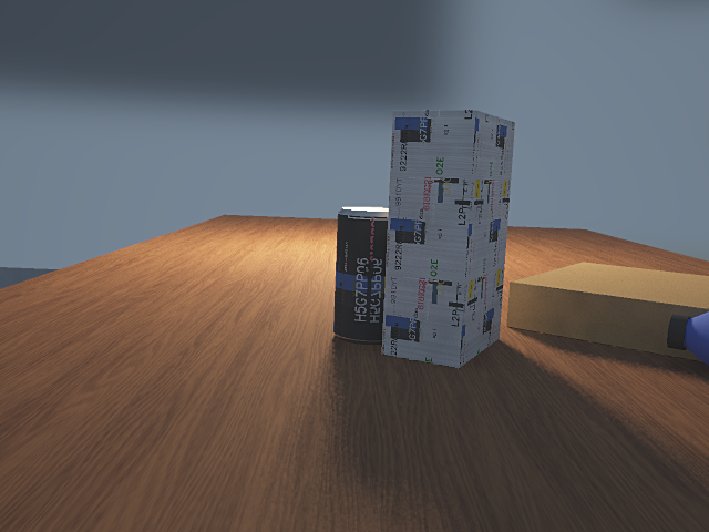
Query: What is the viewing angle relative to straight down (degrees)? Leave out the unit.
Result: 82
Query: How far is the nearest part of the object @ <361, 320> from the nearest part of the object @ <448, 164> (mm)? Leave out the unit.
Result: 5
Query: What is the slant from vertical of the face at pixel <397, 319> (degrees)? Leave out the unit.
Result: 0
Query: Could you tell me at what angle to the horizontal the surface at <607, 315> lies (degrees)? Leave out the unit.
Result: 90
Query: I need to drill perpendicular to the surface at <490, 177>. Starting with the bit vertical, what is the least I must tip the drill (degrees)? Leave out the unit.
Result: 90
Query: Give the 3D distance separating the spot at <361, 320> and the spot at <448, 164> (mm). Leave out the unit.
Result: 163
